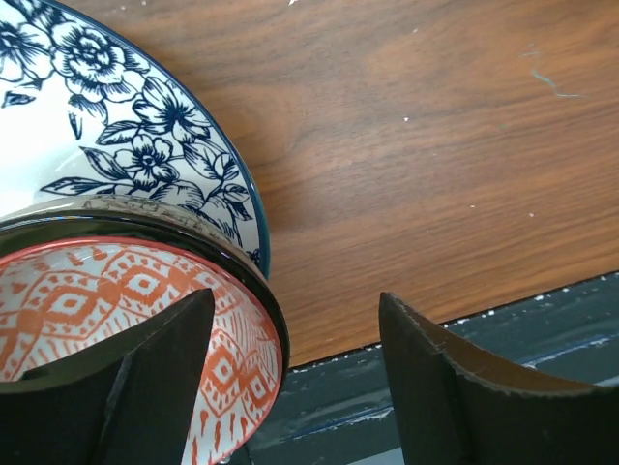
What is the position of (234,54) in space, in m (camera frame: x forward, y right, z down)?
(0.195, -0.042, -0.094)

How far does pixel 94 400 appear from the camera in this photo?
6.4 cm

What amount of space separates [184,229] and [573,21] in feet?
0.836

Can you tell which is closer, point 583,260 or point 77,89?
point 77,89

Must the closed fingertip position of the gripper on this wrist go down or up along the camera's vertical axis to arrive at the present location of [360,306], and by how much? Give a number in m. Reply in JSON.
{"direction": "down", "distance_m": 0.026}

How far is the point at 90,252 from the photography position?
154mm

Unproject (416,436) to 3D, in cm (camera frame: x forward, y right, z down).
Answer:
(9.1, 2.5, 4.9)

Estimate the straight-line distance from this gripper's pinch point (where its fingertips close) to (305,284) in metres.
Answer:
0.107

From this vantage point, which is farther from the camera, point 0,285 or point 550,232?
point 550,232

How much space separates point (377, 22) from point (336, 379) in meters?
0.241

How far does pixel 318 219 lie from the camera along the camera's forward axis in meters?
0.239

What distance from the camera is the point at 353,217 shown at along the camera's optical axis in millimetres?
244

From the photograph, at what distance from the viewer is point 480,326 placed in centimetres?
29.8

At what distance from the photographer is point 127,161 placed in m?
0.165

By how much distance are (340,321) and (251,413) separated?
11.7 cm

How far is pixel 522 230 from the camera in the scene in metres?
0.274

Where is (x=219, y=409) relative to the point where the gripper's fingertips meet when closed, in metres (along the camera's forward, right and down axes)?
(0.026, -0.037, 0.056)

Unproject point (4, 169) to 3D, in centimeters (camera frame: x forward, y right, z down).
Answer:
(15.7, -13.1, -2.8)

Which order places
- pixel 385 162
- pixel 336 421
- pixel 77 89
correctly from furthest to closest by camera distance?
pixel 336 421, pixel 385 162, pixel 77 89

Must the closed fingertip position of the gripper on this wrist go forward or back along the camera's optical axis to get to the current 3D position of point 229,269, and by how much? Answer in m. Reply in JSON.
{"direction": "back", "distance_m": 0.022}

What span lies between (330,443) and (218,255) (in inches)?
9.96

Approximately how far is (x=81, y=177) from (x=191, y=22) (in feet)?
0.304

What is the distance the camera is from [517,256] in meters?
0.282

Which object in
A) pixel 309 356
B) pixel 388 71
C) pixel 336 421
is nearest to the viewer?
pixel 388 71

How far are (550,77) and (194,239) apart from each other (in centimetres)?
24.0

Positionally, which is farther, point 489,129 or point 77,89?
point 489,129

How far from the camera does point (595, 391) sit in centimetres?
4.0
